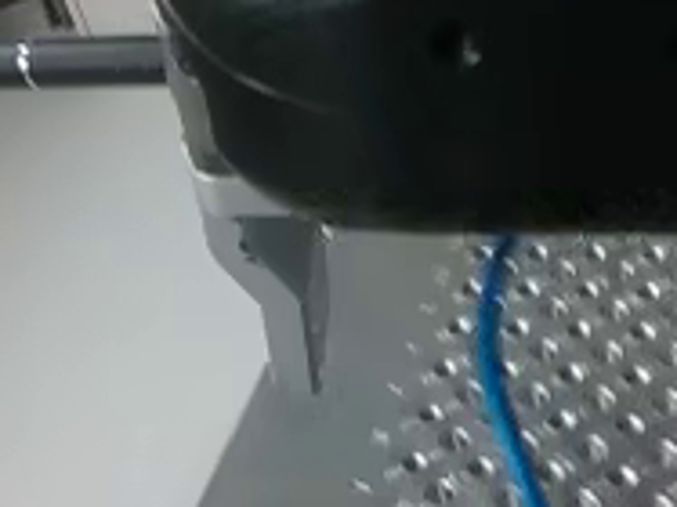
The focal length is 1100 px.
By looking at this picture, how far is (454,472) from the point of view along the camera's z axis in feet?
1.021

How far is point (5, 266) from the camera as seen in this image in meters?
1.750

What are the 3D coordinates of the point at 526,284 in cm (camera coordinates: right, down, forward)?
(6.4, 1.0, 37.1)

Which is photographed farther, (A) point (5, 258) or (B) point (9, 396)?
(A) point (5, 258)

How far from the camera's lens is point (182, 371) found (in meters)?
1.474

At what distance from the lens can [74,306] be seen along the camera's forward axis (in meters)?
1.631

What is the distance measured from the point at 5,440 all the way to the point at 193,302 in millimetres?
307

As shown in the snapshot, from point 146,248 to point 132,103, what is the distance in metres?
0.462

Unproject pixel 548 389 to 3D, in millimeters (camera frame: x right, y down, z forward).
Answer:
(64, 41, 329)

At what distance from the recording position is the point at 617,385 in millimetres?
323

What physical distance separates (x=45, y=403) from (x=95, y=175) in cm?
52.7

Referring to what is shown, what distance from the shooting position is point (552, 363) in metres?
0.337

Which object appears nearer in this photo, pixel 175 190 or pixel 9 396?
pixel 9 396

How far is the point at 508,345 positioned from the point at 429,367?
0.026 meters

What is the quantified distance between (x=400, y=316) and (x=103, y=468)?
1.074 meters

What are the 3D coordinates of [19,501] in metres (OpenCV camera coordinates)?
(-0.384, 0.301, 1.362)

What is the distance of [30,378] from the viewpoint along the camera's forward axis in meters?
1.531

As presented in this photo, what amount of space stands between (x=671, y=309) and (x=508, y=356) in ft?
0.181

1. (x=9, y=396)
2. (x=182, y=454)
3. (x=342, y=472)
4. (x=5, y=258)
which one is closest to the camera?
(x=342, y=472)

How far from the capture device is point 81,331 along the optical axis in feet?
5.195

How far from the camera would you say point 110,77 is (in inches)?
25.91

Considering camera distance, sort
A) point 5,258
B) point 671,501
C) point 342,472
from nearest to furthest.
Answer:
point 671,501, point 342,472, point 5,258

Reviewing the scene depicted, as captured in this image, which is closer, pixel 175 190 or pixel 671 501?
pixel 671 501
